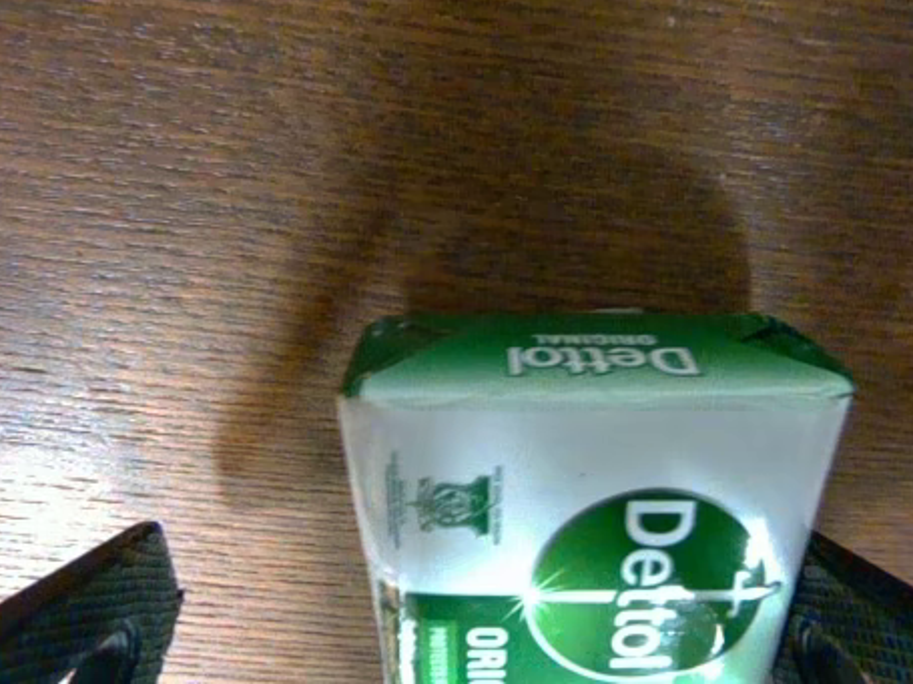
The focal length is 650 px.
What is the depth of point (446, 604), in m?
0.075
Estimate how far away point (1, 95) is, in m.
0.082
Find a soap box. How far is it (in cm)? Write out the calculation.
Location: (598, 504)
Opposite edges: (354, 497), (819, 497)
Size in pixels = 819 - 354 = 465 px
Actual size ≈ 5.2 cm
Distance = focal length × actual size / size in pixels = 650 × 5.2 / 465 = 7.3 cm
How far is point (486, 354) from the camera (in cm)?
7.3
